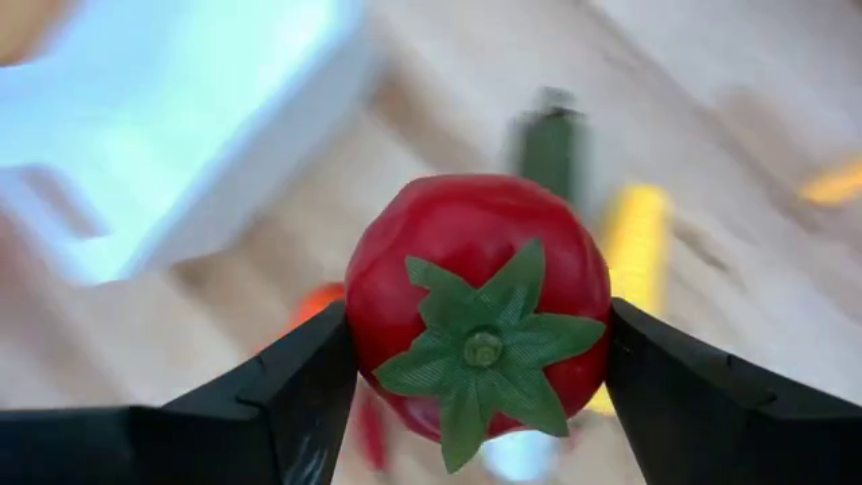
Relative to the green calyx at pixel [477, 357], does the yellow corn cob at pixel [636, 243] belong to the background or the foreground of the shot? the background
Measuring each object's horizontal distance from the right edge of the image, which is closer, the yellow corn cob or the green calyx? the yellow corn cob
If this photo were converted to a disparity image with closer points shown lighter, which would be darker, the green calyx or the yellow corn cob? the yellow corn cob
If this image were projected onto a thin translucent screen, which side of the yellow corn cob would the red toy tomato at pixel [477, 282] seem to be on, right or left, to someone standing beside the projector? left
A scanner reads this picture one horizontal line at a time, beginning with the bottom line. Which of the green calyx or the yellow corn cob does it reach first? the green calyx
